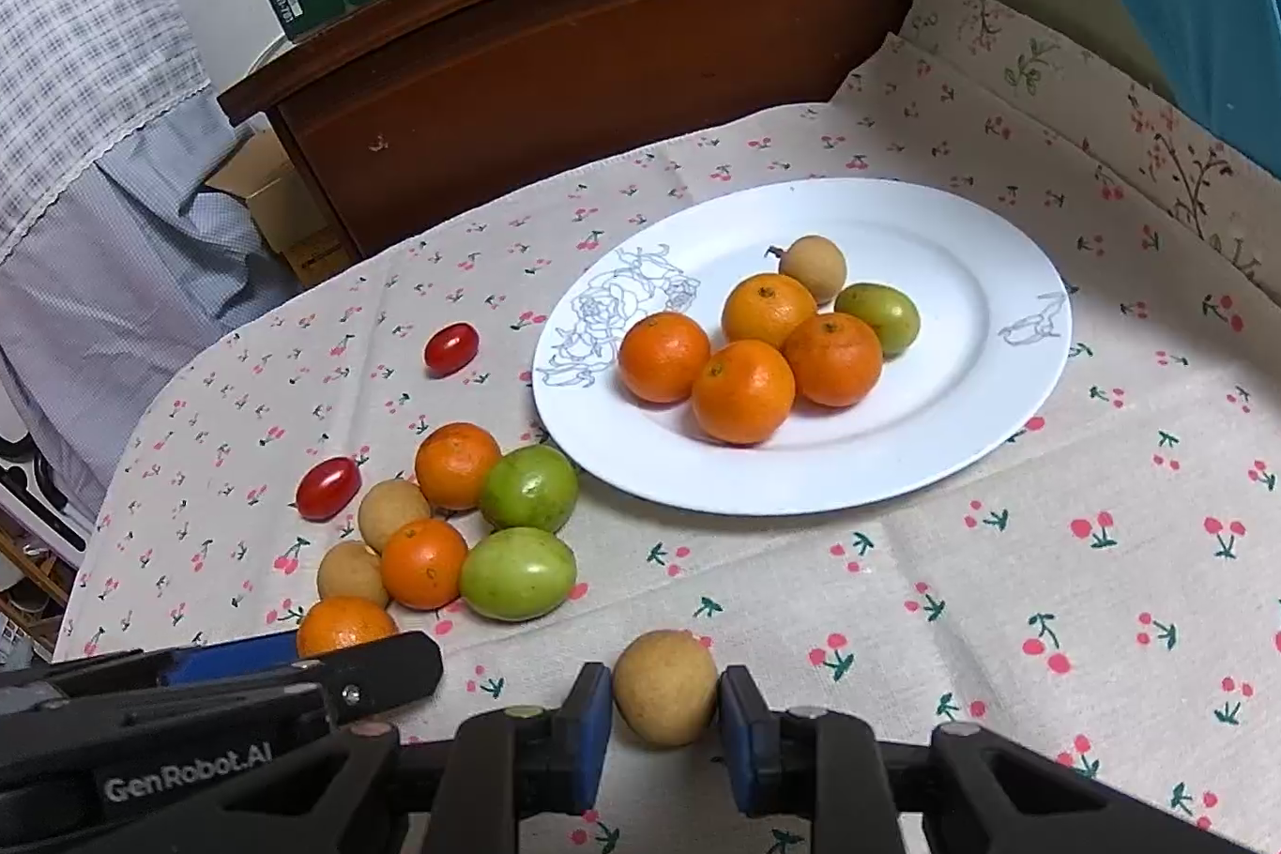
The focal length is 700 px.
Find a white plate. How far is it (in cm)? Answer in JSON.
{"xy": [986, 361], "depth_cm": 21.2}
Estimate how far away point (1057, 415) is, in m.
0.198
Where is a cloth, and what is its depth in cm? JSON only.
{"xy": [1226, 658], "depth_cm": 13.4}
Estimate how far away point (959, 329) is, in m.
0.231
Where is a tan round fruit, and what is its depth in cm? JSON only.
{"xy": [663, 675], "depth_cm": 14.3}
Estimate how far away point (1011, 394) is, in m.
0.195
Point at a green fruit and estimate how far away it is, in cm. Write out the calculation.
Pixel: (517, 573)
Endpoints: (518, 527), (518, 620)
Size in pixels = 620 − 527 = 93 px
Actual size ≈ 2.7 cm
Distance from the camera = focal length × actual size ÷ size in pixels = 700 × 2.7 ÷ 93 = 20.3 cm
